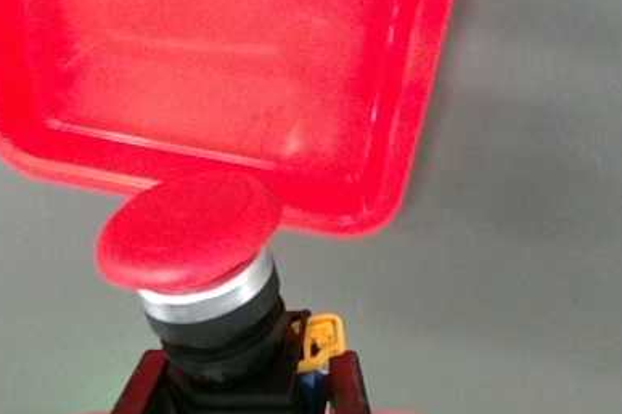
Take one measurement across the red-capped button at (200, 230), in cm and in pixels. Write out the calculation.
True span ≈ 3.8 cm
Edge pixels: (97, 257), (280, 211)
Apparent span = √((280 - 97)² + (257 - 211)²) = 189 px
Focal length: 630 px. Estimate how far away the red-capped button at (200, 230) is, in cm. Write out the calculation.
Distance from the camera = focal length · true span / apparent span = 630 · 3.8 / 189 = 12.7 cm
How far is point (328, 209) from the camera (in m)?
0.382
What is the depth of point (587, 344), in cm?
43.3
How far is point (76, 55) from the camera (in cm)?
38.1
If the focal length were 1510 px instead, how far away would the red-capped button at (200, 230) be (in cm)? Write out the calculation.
Distance from the camera = focal length · true span / apparent span = 1510 · 3.8 / 189 = 30.4 cm
